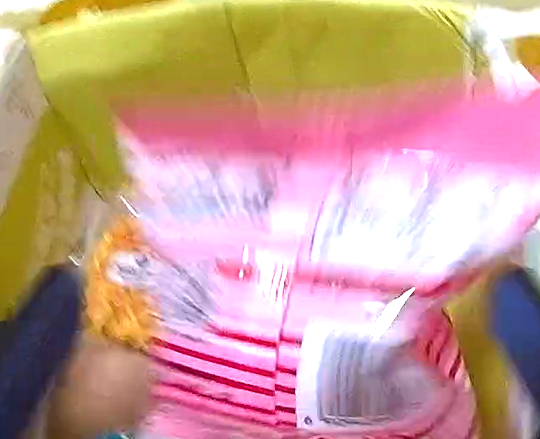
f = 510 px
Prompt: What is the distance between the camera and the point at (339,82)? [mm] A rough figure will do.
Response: 245

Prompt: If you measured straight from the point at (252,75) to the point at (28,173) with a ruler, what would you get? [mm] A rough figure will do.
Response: 133

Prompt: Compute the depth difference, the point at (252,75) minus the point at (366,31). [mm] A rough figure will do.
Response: 35

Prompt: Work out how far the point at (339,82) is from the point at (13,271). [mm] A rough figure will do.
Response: 199

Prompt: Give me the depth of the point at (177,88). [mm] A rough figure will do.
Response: 261

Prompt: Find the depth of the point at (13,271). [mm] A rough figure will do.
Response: 250

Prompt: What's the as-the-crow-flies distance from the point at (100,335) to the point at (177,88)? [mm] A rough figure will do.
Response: 142

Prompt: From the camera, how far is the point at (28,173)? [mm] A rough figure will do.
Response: 255

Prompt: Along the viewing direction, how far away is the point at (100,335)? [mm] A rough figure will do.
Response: 269

